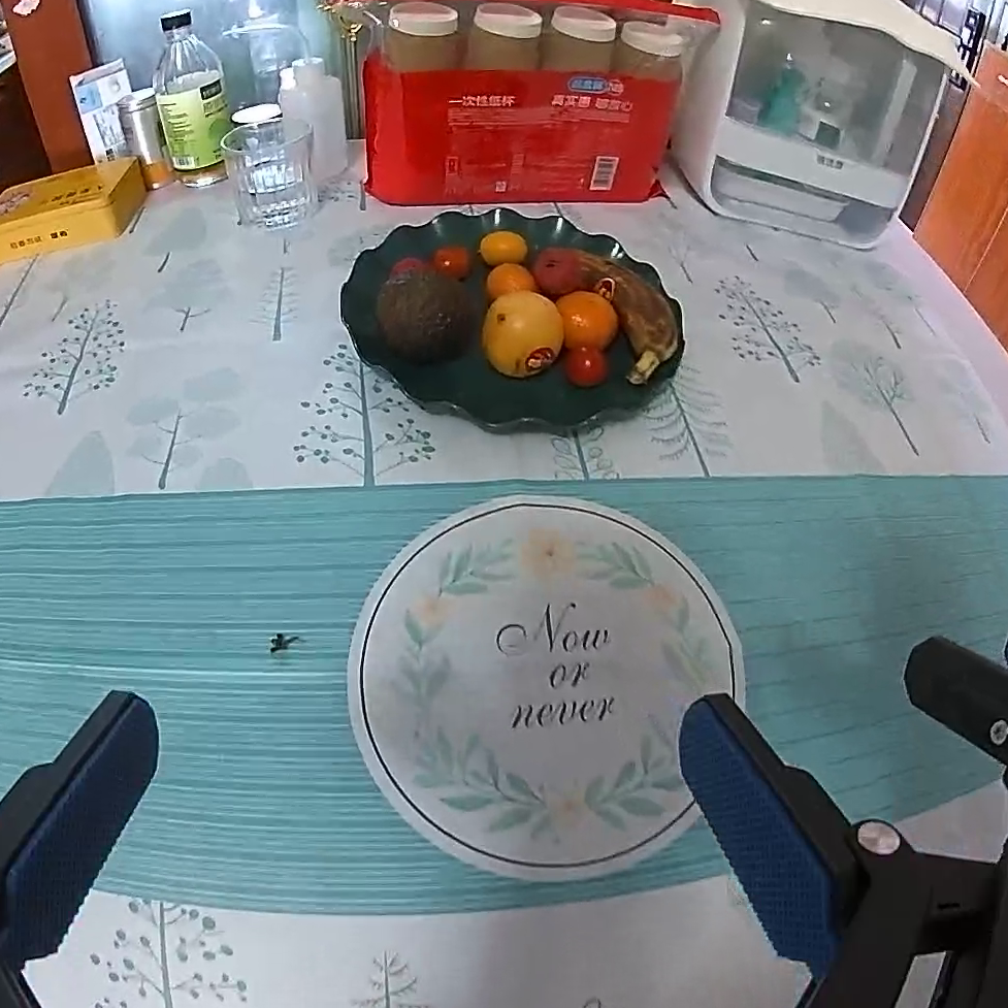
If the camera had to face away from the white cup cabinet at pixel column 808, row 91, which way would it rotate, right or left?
Left

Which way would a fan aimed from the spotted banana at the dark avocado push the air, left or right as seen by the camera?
Left

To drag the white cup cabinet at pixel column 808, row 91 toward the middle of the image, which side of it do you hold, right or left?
Left

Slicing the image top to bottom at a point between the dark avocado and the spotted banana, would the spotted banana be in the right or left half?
Right

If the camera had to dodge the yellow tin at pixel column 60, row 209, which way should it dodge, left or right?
Right

